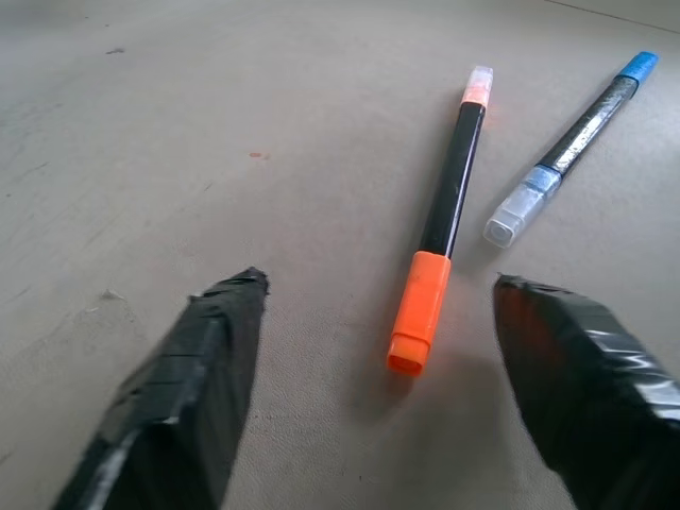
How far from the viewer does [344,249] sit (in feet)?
0.398

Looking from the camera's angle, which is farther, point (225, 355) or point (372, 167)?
point (372, 167)

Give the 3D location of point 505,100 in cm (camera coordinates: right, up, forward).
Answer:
(7.0, 6.3, 17.1)

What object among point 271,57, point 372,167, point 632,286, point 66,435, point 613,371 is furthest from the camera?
point 271,57

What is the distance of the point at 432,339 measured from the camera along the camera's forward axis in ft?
0.340

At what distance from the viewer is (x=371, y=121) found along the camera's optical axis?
0.531ft

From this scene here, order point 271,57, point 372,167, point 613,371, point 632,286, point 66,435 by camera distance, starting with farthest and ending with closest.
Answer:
1. point 271,57
2. point 372,167
3. point 632,286
4. point 66,435
5. point 613,371

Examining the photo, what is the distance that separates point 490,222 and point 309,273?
0.179ft

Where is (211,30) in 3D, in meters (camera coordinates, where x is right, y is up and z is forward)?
(-0.063, 0.116, 0.215)

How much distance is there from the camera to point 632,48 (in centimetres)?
19.8

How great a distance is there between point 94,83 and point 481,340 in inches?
7.41

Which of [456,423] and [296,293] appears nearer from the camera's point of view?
[456,423]

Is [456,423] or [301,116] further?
[301,116]

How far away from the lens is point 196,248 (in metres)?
0.122

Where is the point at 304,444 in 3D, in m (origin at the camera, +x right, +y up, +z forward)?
(-0.006, -0.040, 0.088)

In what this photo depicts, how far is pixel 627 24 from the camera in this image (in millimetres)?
215

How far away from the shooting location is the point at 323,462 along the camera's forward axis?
0.281ft

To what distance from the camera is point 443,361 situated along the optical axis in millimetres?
100

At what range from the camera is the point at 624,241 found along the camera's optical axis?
0.122 metres

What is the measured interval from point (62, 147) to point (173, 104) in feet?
0.146

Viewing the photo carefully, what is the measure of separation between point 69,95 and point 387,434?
0.606 ft

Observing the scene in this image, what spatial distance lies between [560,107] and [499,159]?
0.152 ft
